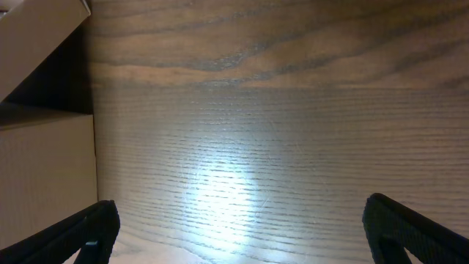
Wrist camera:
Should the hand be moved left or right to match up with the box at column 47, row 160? left
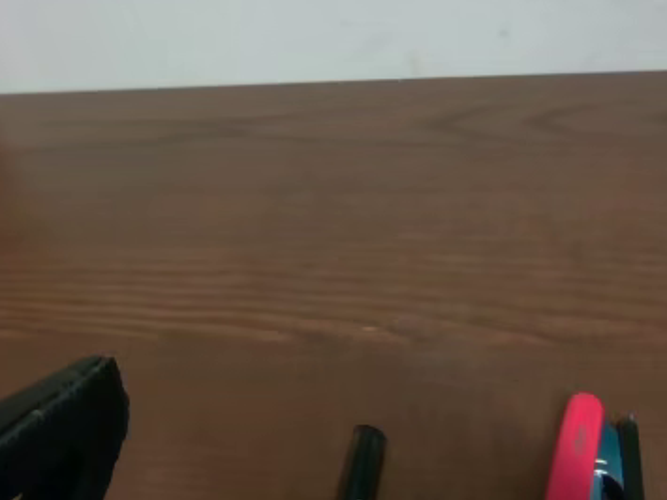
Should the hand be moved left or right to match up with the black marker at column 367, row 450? left
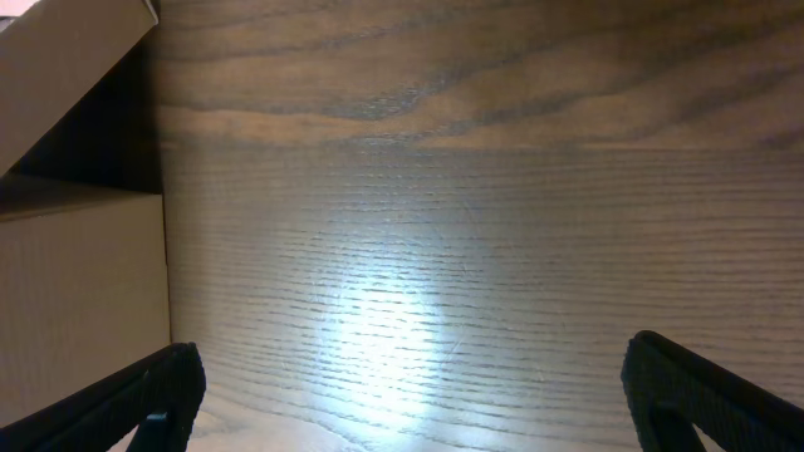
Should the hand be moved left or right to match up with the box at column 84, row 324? left
